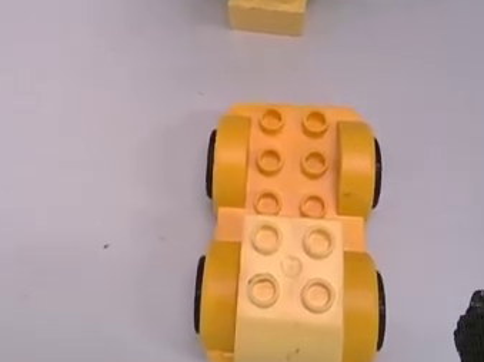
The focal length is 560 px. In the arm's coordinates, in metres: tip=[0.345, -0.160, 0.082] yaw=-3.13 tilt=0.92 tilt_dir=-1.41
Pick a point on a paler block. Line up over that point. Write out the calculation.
Paler block: at (290, 292)
Where the gripper would land: (237, 348)
Error right in the picture ~ 0.017 m
Error up in the picture ~ 0.016 m
Picture right, in the arm's axes = (cos(yaw), sin(yaw)) = (cos(-3.13), sin(-3.13)) = (-1.000, -0.012)
Picture up, in the arm's axes = (-sin(yaw), cos(yaw)) = (0.012, -1.000)
Move = error right * picture right + error up * picture up = 0.017 * (-1.000, -0.012) + 0.016 * (0.012, -1.000) = (-0.017, -0.016) m
New position = tip + move = (0.345, -0.160) + (-0.017, -0.016) = (0.328, -0.176) m
Distance to move = sqrt((-0.017)**2 + (-0.016)**2) = 0.023 m
Lined up before moving (within 0.02 m)? 0.023 >= 0.02, so no
